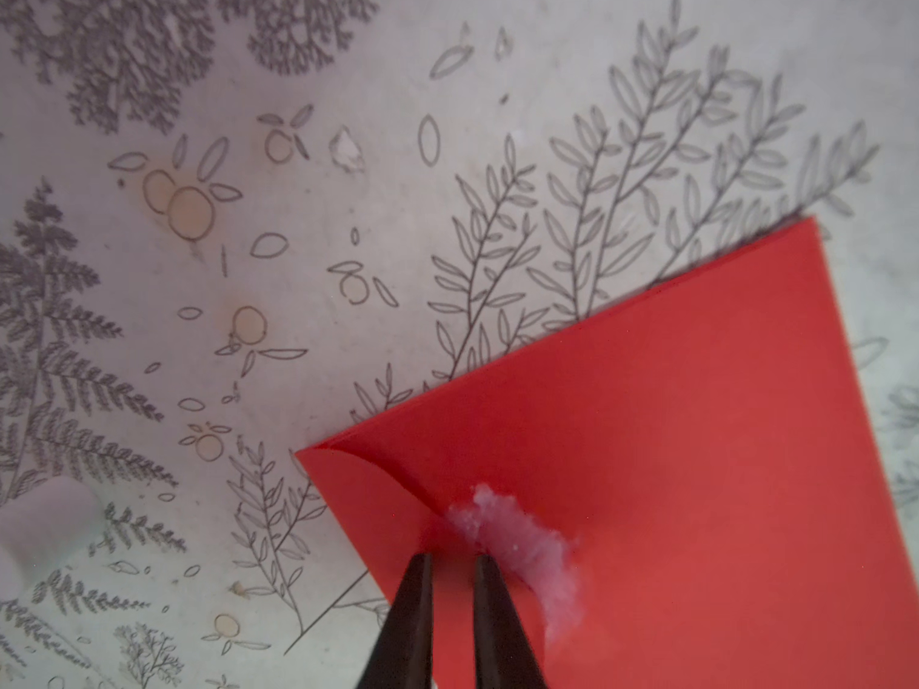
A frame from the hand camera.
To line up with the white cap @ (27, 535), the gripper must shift left.
